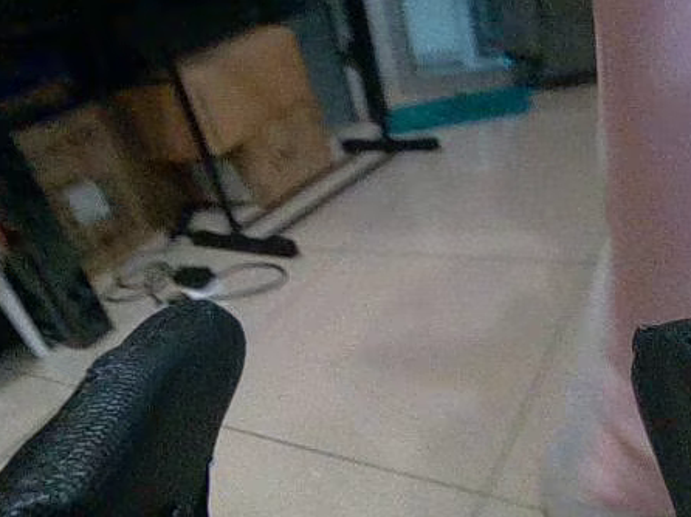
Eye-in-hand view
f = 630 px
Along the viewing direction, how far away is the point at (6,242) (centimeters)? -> Around 123.3 cm.
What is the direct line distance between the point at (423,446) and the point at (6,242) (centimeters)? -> Around 88.1 cm.
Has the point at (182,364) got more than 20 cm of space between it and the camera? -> No.
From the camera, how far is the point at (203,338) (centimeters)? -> Around 8.6 cm.
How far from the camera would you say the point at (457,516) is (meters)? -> Around 0.749 m.
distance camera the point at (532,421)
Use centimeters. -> Around 84.5 cm.
